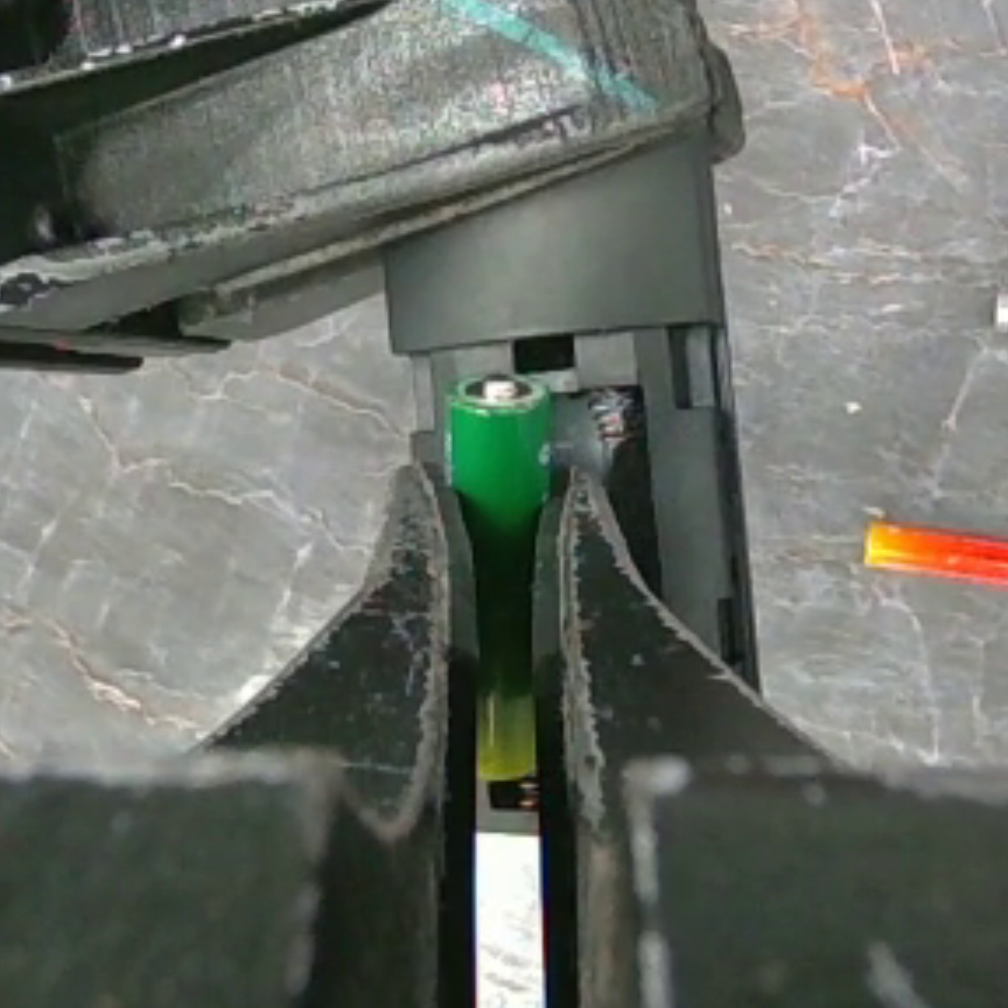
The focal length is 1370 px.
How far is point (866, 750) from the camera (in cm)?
30.4
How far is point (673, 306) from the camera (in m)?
0.148
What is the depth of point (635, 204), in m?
0.148
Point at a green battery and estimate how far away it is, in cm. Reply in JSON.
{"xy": [502, 411], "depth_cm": 13.3}
